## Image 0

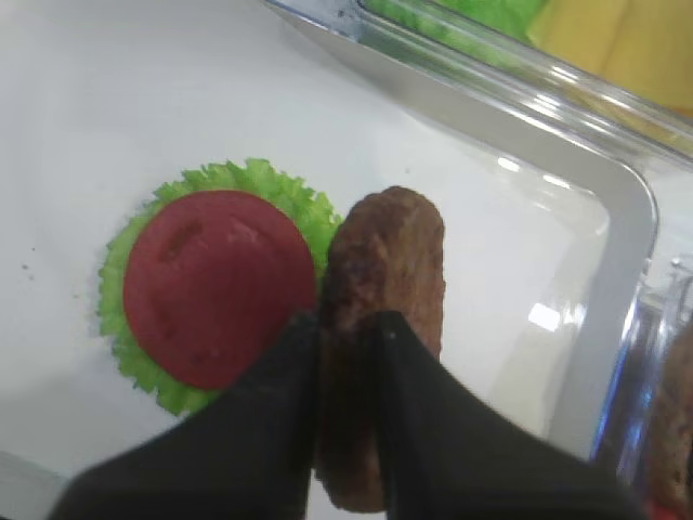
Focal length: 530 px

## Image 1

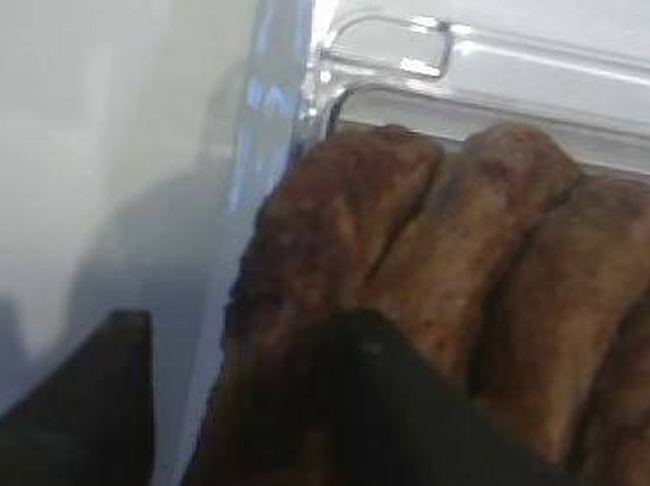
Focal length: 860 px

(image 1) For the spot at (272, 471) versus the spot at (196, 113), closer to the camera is the spot at (272, 471).
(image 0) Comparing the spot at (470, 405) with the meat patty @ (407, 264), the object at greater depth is the meat patty @ (407, 264).
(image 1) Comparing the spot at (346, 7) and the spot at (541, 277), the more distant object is the spot at (346, 7).
